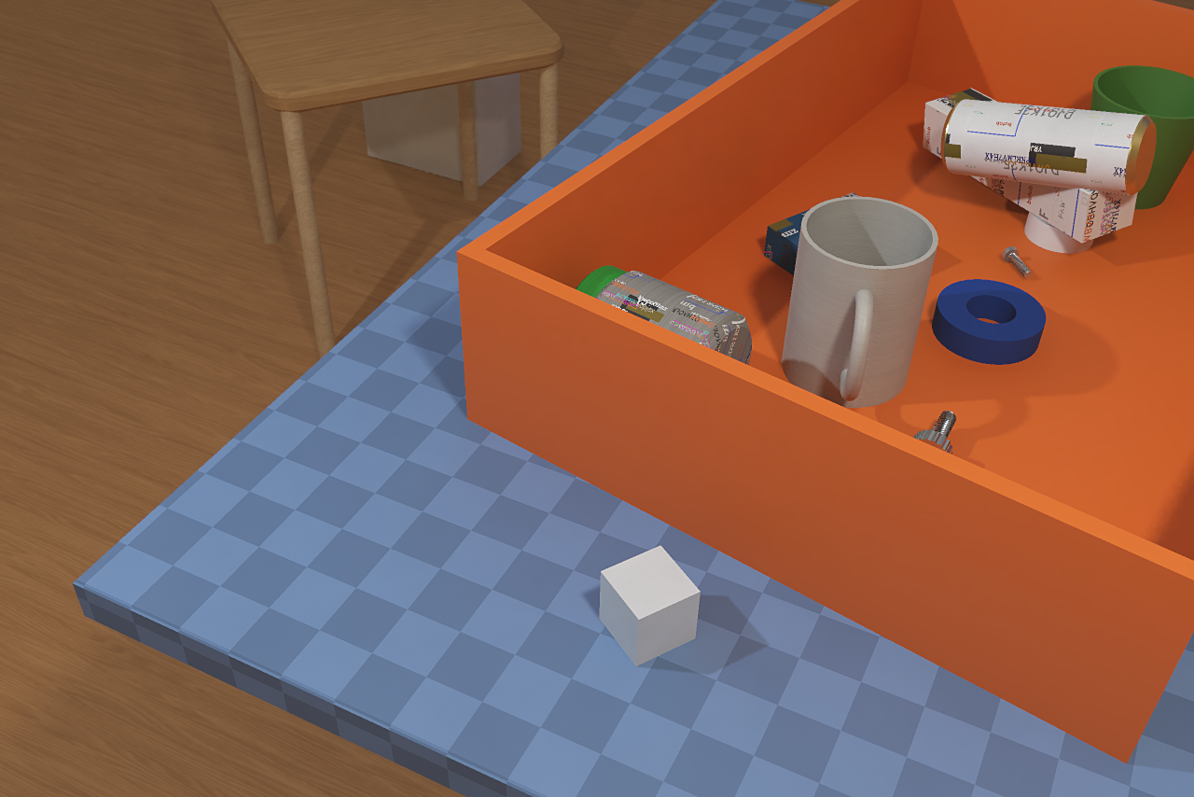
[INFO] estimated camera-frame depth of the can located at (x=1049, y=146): 83 cm
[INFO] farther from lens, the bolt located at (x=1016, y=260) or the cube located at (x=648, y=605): the bolt
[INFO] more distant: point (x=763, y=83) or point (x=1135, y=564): point (x=763, y=83)
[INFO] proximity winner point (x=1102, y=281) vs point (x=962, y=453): point (x=962, y=453)
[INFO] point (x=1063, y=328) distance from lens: 82 cm
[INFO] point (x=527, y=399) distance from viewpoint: 70 cm
